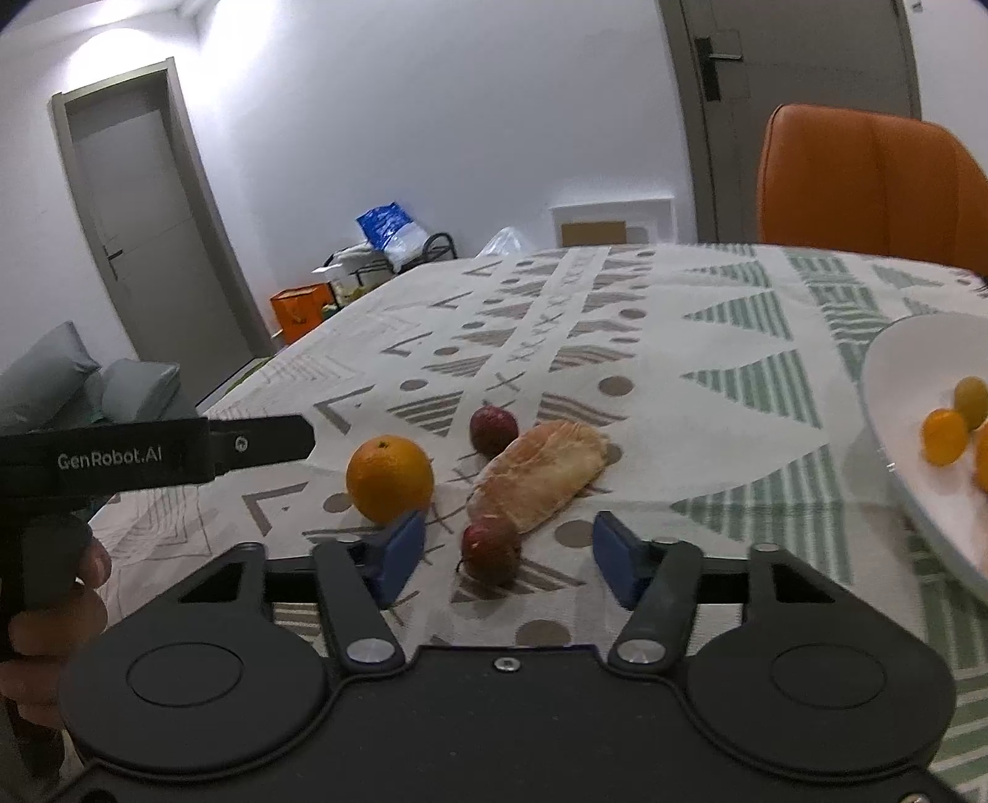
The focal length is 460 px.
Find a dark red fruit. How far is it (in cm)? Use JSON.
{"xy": [492, 425], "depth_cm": 22.4}
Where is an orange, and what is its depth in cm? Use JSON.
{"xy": [389, 475], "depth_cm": 19.2}
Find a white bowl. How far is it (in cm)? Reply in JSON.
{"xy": [893, 380], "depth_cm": 16.0}
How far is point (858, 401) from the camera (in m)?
0.190
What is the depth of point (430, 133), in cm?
163.0
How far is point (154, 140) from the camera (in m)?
1.664
